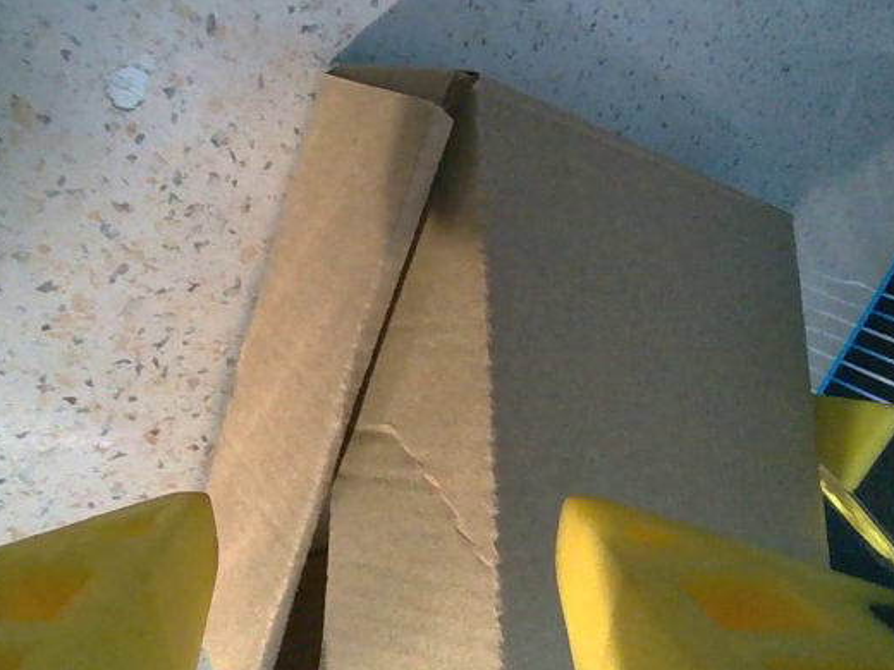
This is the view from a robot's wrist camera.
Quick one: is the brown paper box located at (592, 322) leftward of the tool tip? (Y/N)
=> N
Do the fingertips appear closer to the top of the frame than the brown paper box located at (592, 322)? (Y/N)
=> N
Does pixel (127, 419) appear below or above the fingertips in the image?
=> above
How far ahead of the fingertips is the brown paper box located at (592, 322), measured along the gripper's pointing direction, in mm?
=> approximately 61 mm
